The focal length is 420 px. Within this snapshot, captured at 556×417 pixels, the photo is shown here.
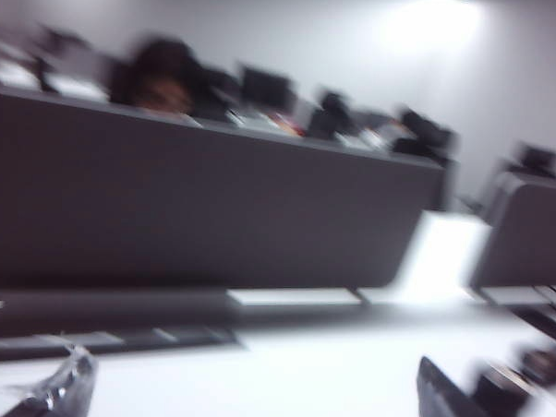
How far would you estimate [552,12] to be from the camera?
2.552 m

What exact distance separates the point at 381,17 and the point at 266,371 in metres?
3.096

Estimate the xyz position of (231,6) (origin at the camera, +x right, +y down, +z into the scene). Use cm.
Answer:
(-31.9, -138.5, 288.8)

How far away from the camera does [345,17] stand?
3.069 metres

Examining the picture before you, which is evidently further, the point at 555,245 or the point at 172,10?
the point at 172,10

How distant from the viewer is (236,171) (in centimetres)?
71.9

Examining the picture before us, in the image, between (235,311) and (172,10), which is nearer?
(235,311)

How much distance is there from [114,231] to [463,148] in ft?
9.669

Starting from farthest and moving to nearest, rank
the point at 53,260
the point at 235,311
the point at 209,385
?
1. the point at 235,311
2. the point at 53,260
3. the point at 209,385

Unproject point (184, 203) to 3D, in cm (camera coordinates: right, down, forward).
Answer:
(-15.7, -0.9, 70.8)

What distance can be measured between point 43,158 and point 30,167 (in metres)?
0.023

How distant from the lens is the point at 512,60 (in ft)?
9.121

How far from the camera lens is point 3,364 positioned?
561 mm

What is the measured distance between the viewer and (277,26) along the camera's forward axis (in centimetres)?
299.4

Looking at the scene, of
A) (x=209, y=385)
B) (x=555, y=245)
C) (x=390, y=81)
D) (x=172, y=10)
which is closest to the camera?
(x=209, y=385)

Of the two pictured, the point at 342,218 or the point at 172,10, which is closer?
the point at 342,218

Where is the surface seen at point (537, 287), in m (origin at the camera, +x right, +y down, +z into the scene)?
(0.726, 0.221, 1.157)

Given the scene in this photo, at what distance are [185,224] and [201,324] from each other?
0.175 m

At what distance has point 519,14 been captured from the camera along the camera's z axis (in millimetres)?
2738

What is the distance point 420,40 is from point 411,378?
3.133m

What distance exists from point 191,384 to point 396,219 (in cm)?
52.0

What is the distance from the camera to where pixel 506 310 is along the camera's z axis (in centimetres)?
105.3

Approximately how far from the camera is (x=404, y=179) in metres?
0.850
